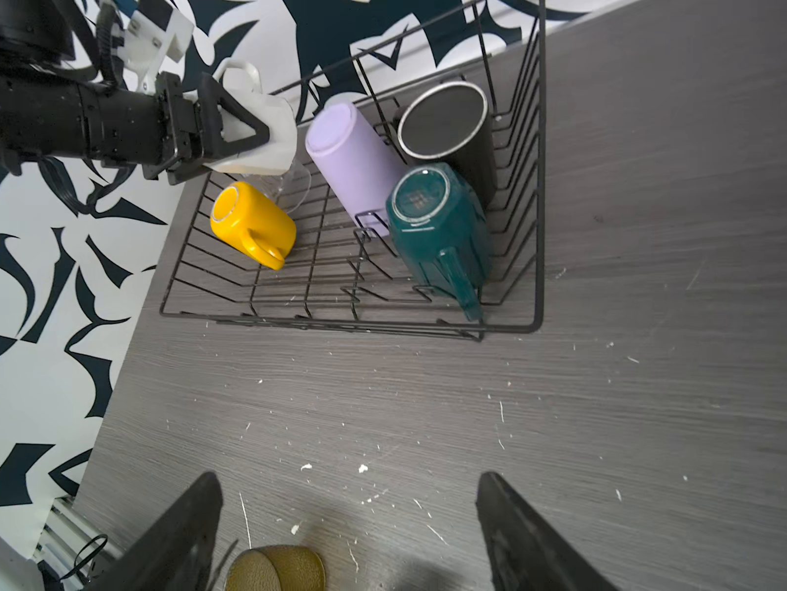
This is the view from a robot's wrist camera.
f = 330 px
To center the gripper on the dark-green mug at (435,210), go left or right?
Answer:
Right for the dark-green mug at (435,210).
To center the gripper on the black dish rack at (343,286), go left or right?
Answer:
Left for the black dish rack at (343,286).
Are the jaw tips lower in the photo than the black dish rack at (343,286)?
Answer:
Yes.
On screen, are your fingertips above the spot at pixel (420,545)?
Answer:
Yes.
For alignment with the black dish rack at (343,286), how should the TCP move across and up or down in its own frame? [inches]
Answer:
You'd move 0.7 inches left and 3.9 inches down.
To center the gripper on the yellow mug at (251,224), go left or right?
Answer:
Left for the yellow mug at (251,224).
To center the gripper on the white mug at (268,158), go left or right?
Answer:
Left for the white mug at (268,158).
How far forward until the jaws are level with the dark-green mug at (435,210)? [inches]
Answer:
Looks like 7.4 inches.
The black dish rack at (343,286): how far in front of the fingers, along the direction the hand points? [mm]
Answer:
Approximately 344 millimetres.
